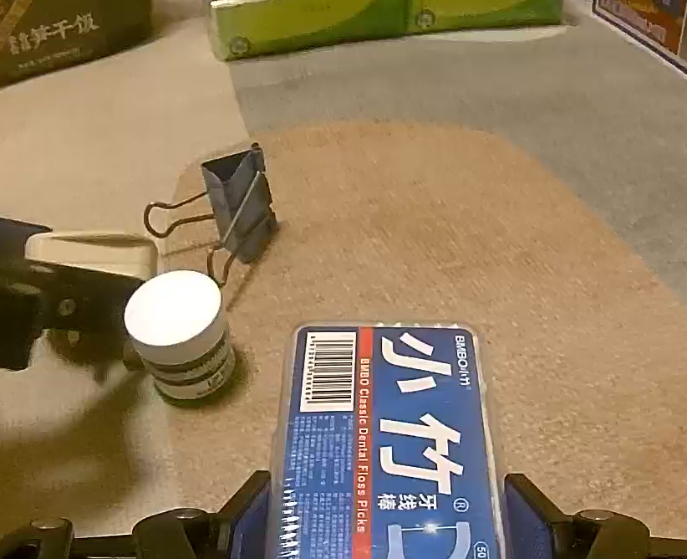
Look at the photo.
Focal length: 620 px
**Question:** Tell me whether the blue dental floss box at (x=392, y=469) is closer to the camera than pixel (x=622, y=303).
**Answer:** Yes

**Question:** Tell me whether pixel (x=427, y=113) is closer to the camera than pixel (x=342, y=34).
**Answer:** Yes

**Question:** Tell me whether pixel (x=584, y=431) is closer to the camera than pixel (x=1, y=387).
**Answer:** Yes

